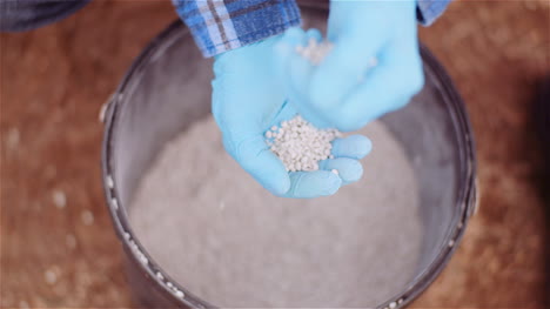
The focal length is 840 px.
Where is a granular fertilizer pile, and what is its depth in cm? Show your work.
Location: (301, 143)
Edges: (266, 138), (331, 148)
Size in pixels = sqrt((331 - 266)**2 + (148 - 138)**2) = 66 px
Actual size ~ 6.4 cm
Depth = focal length * actual size / size in pixels = 840 * 6.4 / 66 = 81.5 cm
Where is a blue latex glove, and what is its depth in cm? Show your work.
Location: (266, 109)
Edges: (216, 56), (330, 194)
Size in pixels = sqrt((330 - 216)**2 + (194 - 56)**2) = 179 px
Actual size ~ 16.9 cm
Depth = focal length * actual size / size in pixels = 840 * 16.9 / 179 = 79.3 cm
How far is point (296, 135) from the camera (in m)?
0.803
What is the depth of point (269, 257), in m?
0.903
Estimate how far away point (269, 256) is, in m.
0.904
